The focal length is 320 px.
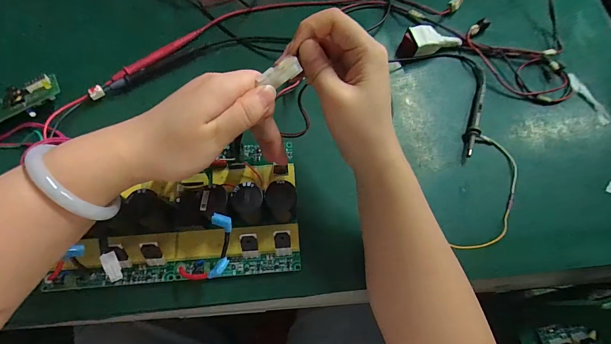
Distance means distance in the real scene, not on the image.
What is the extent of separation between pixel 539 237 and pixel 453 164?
0.16 meters

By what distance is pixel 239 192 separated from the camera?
0.29 meters

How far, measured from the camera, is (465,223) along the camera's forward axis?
0.35 meters

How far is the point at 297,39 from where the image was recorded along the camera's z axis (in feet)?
0.78

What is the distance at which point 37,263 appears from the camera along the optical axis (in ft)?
0.65

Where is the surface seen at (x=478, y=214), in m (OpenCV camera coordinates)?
(0.185, 0.046, 0.345)

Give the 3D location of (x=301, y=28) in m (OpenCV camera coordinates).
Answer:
(-0.003, -0.105, 0.236)

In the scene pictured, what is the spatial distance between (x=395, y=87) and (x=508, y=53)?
6.21 inches

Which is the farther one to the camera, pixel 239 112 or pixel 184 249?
pixel 184 249

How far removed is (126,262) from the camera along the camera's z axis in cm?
30.9

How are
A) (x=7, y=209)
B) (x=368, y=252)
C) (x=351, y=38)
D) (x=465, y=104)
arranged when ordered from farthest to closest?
(x=465, y=104)
(x=368, y=252)
(x=351, y=38)
(x=7, y=209)

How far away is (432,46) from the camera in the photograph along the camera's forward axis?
39.9 centimetres

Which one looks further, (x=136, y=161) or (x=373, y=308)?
(x=373, y=308)

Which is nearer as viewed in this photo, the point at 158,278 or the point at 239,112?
the point at 239,112

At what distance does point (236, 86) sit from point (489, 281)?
1.162ft

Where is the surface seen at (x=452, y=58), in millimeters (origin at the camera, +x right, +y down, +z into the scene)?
(191, -148, 418)

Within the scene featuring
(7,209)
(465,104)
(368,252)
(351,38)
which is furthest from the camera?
(465,104)

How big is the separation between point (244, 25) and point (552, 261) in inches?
19.24

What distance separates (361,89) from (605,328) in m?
0.32

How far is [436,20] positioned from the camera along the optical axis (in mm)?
434

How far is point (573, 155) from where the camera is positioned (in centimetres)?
37.3

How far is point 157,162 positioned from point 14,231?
3.25 inches

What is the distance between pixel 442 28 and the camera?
42.4 centimetres
